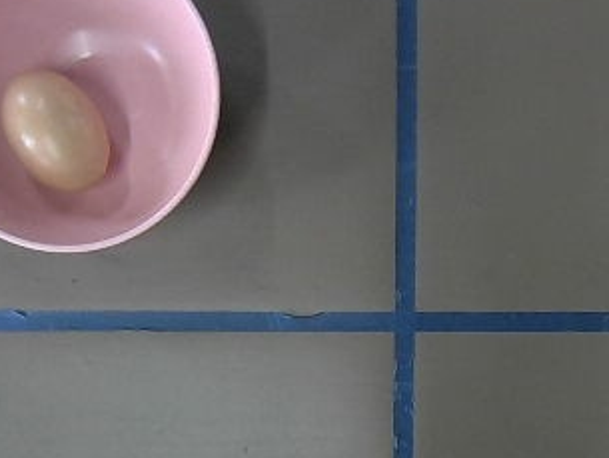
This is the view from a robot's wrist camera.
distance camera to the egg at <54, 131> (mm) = 412
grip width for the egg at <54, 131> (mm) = 58
